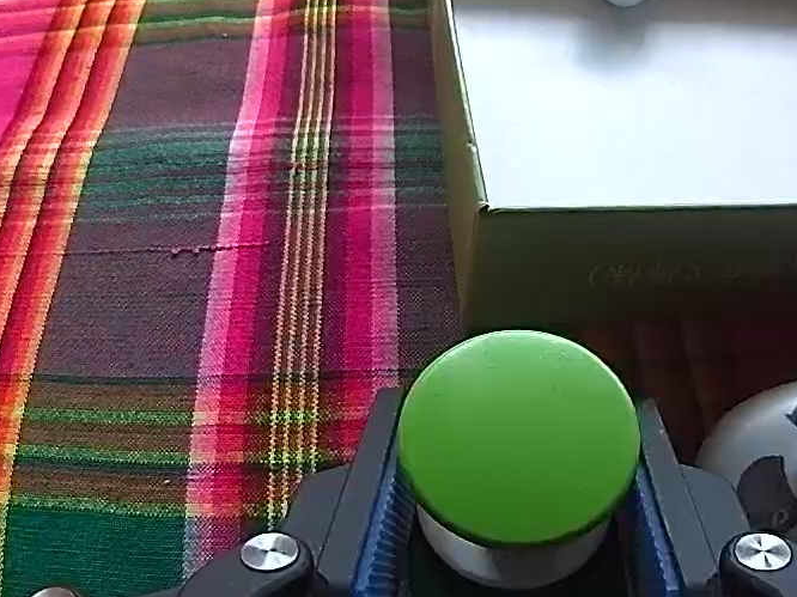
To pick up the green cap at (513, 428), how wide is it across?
I'd say 3.3cm.
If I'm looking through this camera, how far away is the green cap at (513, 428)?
Looks like 9.9cm.
